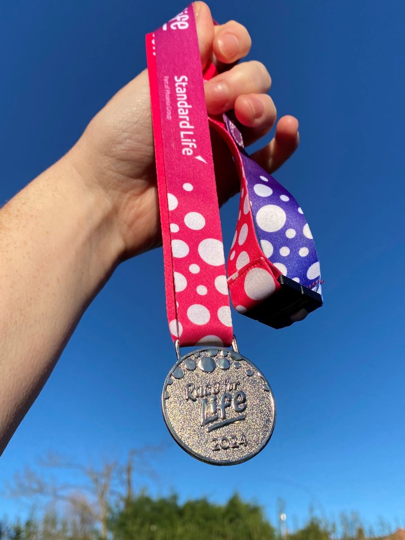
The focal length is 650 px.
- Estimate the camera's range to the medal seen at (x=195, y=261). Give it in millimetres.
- About 316mm
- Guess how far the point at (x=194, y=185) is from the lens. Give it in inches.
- About 13.2in
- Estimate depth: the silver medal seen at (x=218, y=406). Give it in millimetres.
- About 277mm
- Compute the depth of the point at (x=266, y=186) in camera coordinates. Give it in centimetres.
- About 34.2cm
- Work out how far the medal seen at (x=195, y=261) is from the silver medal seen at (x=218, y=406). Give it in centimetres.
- About 7.4cm
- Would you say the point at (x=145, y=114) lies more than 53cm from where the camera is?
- No
